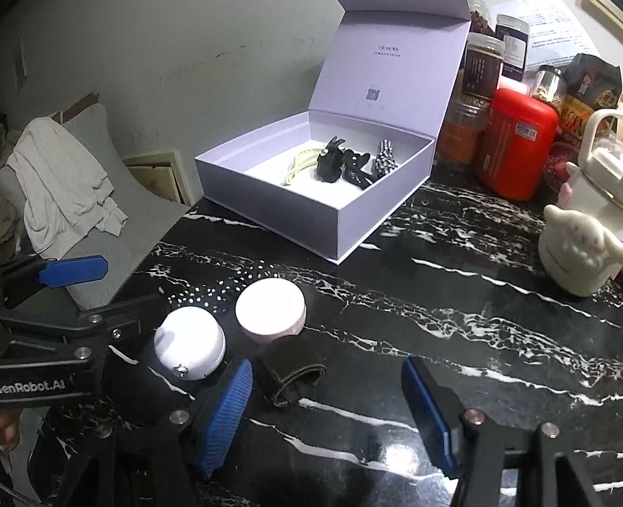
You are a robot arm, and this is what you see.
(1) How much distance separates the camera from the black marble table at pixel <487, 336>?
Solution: Roughly 0.185m
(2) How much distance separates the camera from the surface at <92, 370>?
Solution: Roughly 0.072m
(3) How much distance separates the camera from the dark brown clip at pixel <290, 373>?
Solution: Roughly 0.138m
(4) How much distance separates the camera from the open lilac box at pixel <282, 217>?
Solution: Roughly 0.268m
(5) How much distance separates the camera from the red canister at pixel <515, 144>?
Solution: Roughly 0.276m
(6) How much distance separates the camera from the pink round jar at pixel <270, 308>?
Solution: Roughly 0.195m
